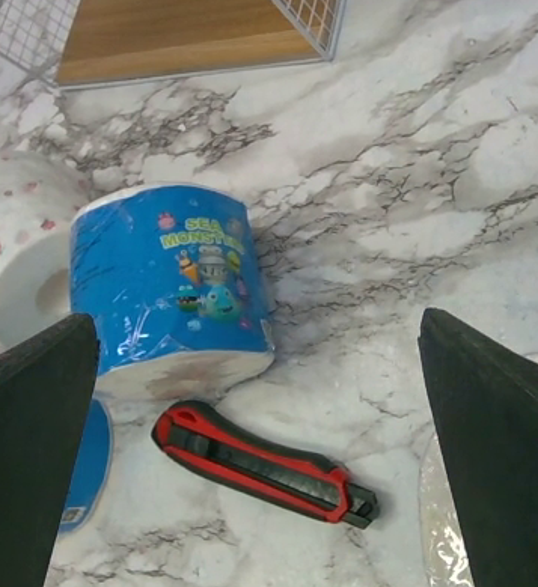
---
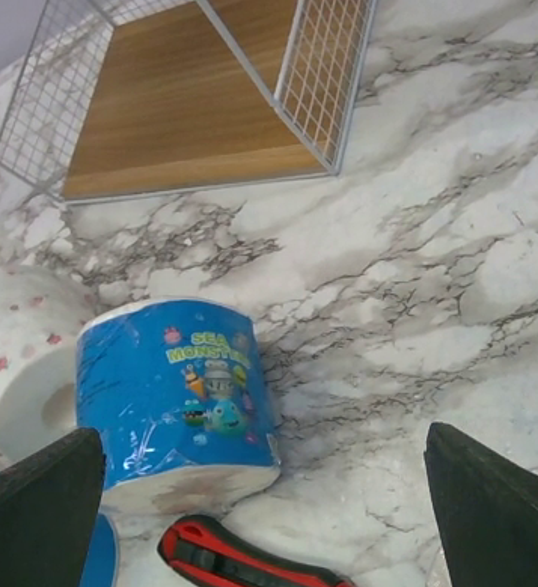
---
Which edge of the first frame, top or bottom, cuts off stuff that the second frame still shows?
top

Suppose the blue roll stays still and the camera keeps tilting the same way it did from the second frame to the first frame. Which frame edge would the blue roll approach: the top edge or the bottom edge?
the top edge

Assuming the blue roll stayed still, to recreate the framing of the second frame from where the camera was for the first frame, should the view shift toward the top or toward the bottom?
toward the top

